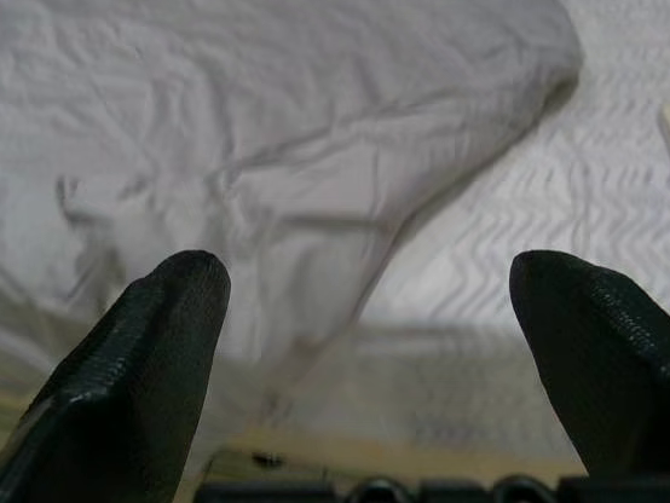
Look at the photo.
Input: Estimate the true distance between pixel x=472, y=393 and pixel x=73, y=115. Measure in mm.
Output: 644 millimeters
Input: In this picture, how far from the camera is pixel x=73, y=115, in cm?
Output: It's roughly 69.2 centimeters from the lens.
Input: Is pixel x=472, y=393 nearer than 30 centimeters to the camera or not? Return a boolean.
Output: False
